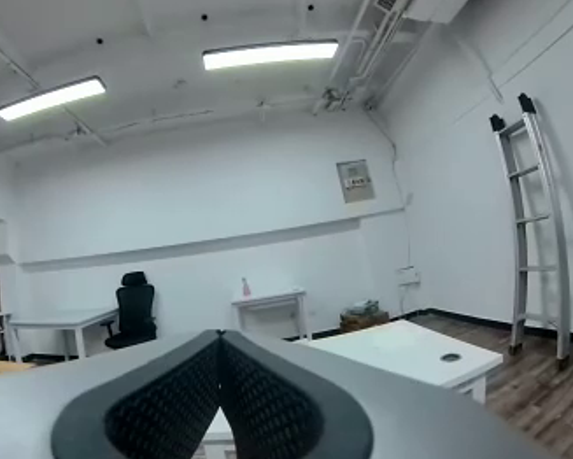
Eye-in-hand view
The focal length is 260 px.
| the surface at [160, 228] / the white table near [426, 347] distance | 2.8 meters |
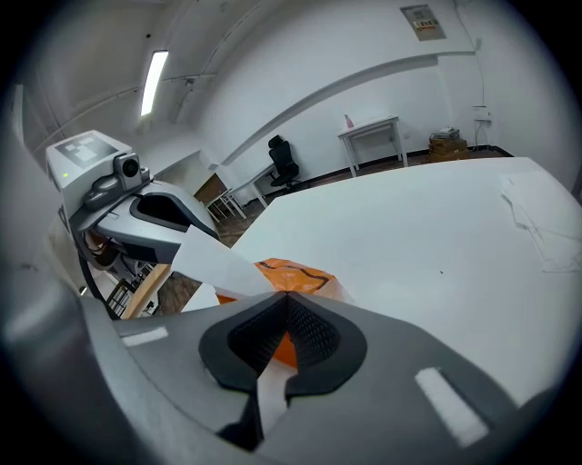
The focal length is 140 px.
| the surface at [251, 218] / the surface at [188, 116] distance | 3.0 meters |
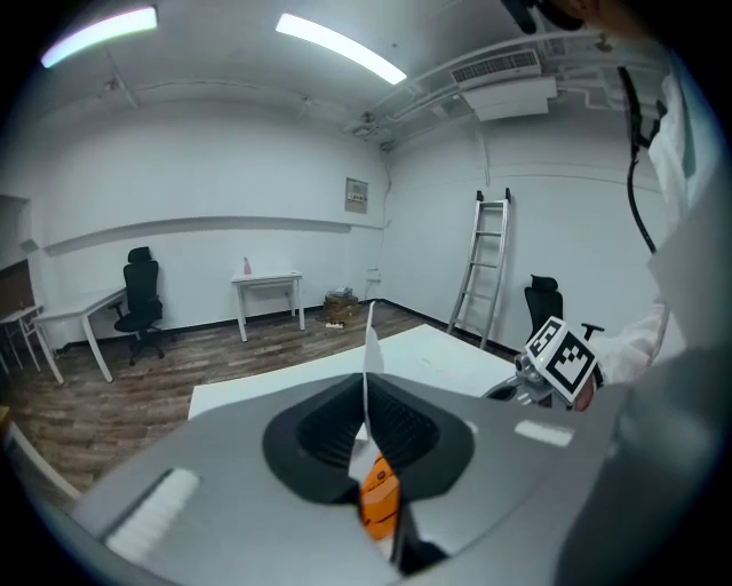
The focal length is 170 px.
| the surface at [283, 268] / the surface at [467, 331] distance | 2.5 meters |
